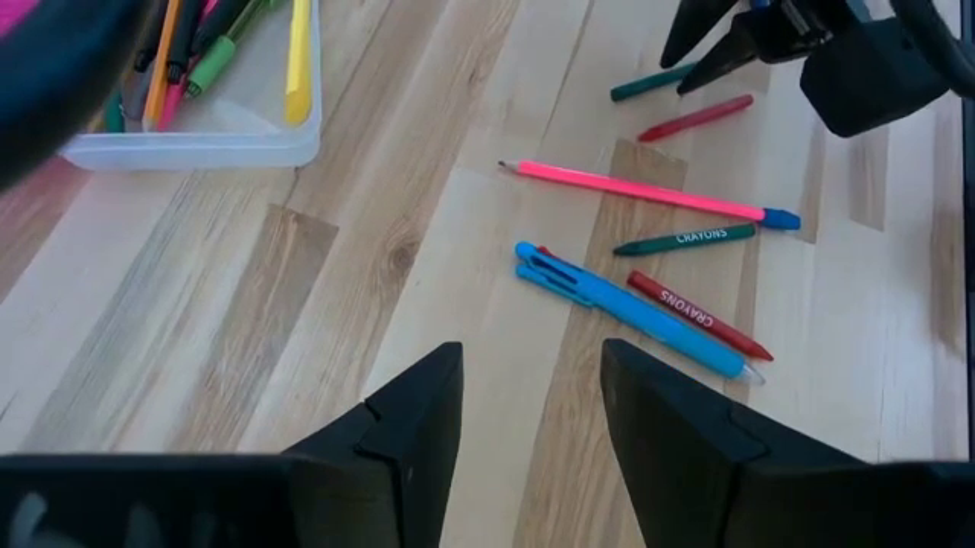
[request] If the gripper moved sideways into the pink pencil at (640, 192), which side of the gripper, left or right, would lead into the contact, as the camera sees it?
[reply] right
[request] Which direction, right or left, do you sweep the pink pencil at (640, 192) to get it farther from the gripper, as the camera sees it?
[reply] right
